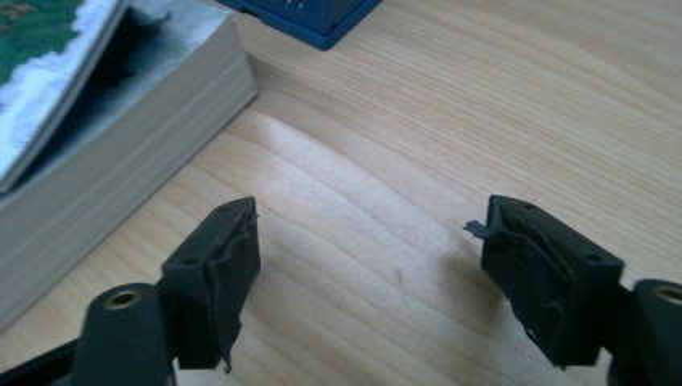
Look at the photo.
1. How far is the spot at pixel (505,26) from me, looking through this camera?
It's 159 millimeters away.
2. how far away is the spot at pixel (121,110) from the camera in this shot
Depth: 93 millimeters.
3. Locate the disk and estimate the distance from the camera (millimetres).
I'd need a view that shows the disk, and this one doesn't.
4. depth of the book at pixel (103,151)
About 94 millimeters.
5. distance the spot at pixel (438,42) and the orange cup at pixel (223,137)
I can't answer that: there isn't an orange cup in the photo.
